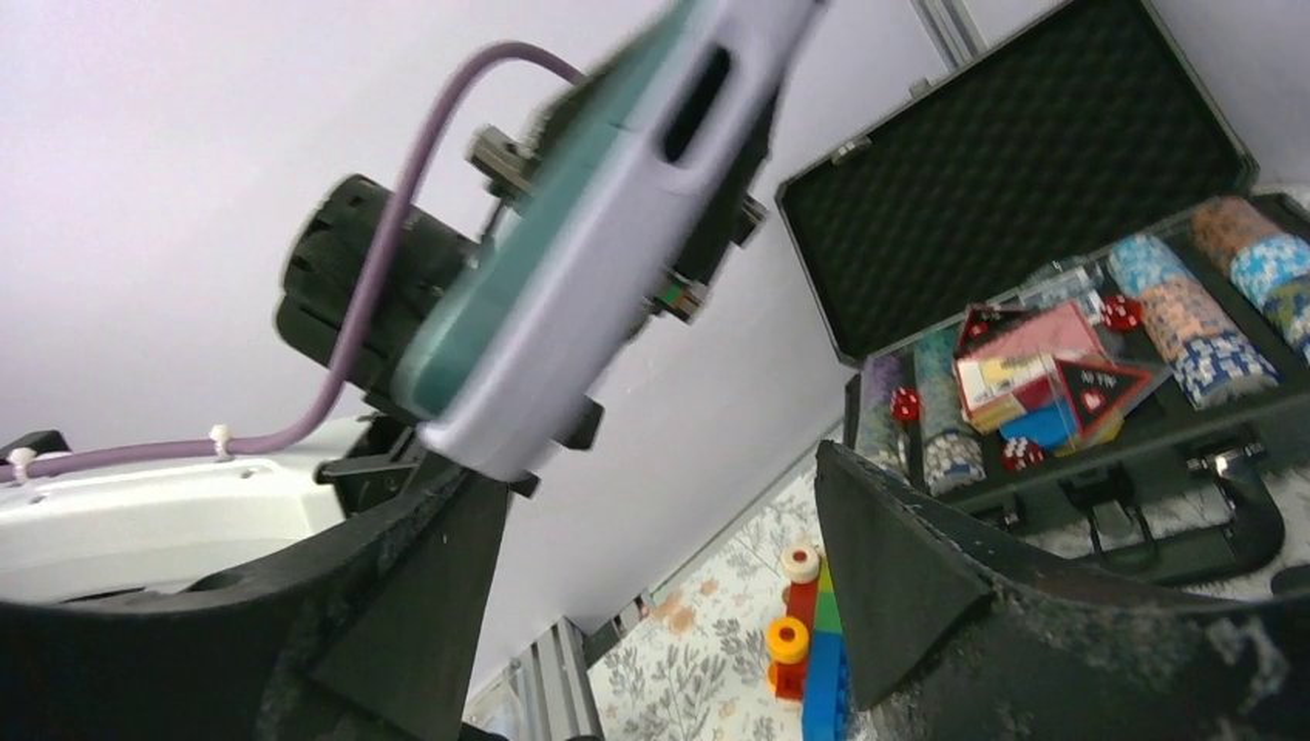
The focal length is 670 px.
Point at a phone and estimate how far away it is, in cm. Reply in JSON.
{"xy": [516, 343], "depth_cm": 7.5}
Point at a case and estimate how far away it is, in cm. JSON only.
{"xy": [1062, 153], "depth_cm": 54.6}
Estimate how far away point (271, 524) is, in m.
0.28
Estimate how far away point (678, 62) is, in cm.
8.1
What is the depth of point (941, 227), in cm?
60.1
